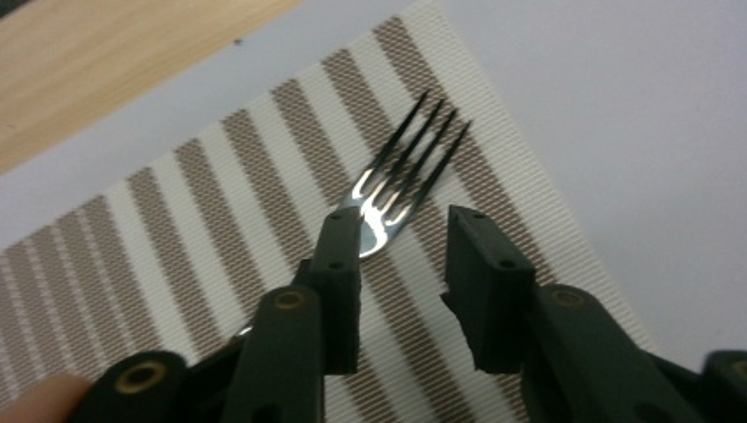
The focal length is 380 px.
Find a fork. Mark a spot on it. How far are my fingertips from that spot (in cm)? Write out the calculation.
Where the fingertips would meet: at (408, 233), depth ~ 11.2 cm
Fork: at (388, 205), depth ~ 14.0 cm
Forward = object depth - fingertip depth = 14.0 - 11.2 = 2.8 cm
Right of the fingertips ~ -0.5 cm
Down from the fingertips ~ -0.9 cm
Total distance = sqrt(forward**2 + right**2 + down**2) = sqrt(2.8**2 + (-0.5)**2 + (-0.9)**2) = 3.0 cm
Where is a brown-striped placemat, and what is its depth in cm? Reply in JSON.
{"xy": [143, 275], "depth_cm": 14.8}
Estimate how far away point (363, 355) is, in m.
0.133
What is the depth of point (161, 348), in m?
0.143
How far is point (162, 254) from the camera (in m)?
0.149
